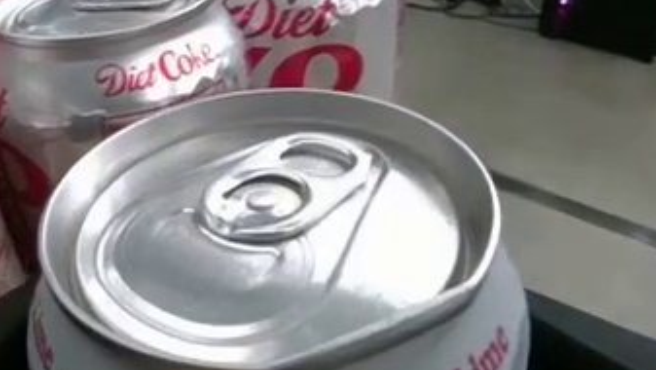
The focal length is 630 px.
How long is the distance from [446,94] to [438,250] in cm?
236.3

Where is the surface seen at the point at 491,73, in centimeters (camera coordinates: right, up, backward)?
(60.1, 42.1, -252.0)

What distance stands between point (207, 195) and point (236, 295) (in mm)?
16

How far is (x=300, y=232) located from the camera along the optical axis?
0.245ft

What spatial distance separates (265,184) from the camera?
0.082m

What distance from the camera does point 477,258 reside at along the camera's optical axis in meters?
0.075

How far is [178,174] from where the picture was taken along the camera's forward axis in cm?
8.5

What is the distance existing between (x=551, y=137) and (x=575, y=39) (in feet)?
2.593

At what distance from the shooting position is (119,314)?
6.7cm

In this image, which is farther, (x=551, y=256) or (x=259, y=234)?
(x=551, y=256)

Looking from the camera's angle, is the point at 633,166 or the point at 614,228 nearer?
the point at 614,228

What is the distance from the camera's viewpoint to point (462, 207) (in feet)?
0.268

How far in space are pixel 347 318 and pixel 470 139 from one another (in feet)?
6.947

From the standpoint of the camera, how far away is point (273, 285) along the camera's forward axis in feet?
0.229

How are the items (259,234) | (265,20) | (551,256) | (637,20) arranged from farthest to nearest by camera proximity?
(637,20), (551,256), (265,20), (259,234)

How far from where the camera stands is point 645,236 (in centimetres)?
176.5

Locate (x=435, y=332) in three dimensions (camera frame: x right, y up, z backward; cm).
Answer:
(1.1, -1.5, -6.9)
